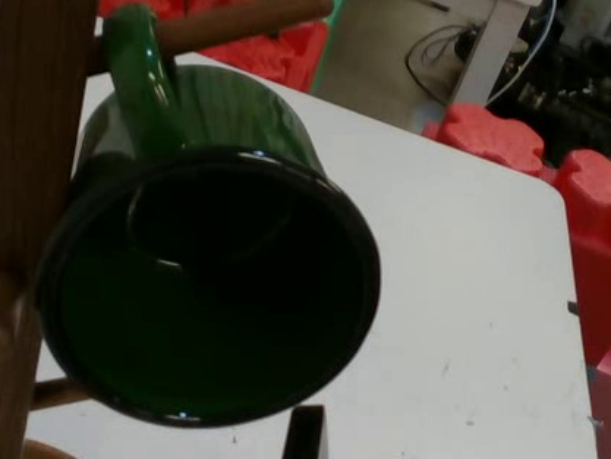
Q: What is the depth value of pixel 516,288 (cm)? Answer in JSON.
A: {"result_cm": 69.8}
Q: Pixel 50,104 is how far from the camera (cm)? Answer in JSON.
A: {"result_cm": 22.7}
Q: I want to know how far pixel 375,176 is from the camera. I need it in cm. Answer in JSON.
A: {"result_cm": 77.2}
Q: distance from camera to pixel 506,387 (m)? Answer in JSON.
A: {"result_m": 0.601}
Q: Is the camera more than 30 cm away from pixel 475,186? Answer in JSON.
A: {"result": true}
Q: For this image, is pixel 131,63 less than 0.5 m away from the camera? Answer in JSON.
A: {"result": true}
